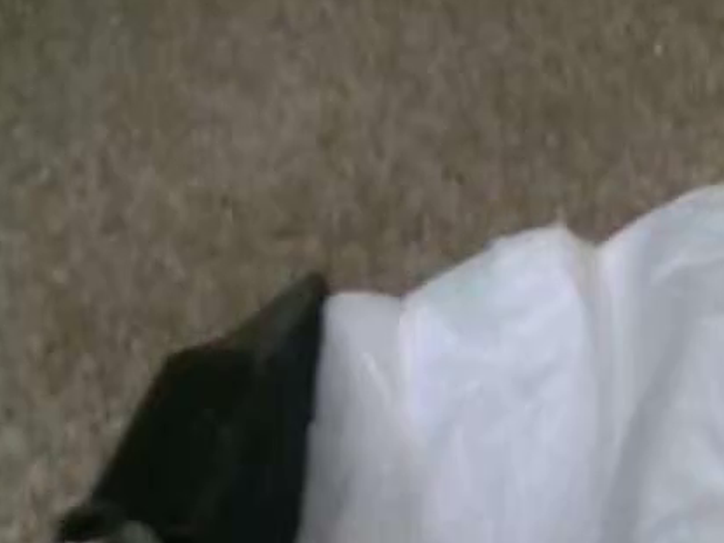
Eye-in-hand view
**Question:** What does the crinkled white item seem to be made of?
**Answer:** It seems to be made of thin plastic.

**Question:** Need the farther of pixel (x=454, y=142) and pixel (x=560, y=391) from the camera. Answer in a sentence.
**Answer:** The farther one is pixel (x=454, y=142).

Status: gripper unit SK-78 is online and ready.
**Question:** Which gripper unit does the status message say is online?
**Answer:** The gripper unit is SK-78.

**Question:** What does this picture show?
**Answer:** A blurry close view shows a crinkled white item that looks like thin plastic beside a dark angular object, against a speckled brown surface that looks like carpet.

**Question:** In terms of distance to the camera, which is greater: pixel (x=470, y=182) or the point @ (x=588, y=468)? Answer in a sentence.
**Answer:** Pixel (x=470, y=182), it's more distant.

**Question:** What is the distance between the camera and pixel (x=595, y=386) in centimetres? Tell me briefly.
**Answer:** Estimated at 11.3 cm.

